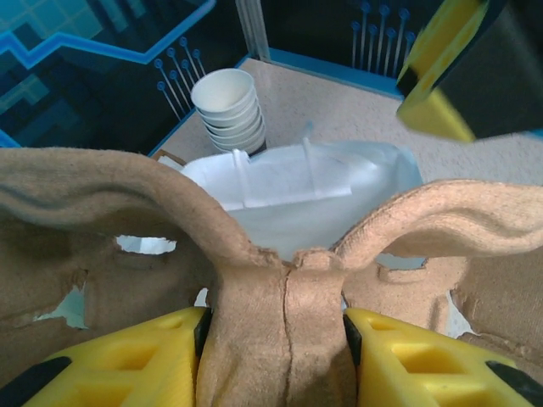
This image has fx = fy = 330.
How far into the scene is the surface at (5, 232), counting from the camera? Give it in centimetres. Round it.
approx. 9 cm
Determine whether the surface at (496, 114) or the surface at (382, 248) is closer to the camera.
the surface at (382, 248)
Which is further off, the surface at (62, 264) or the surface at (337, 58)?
the surface at (337, 58)
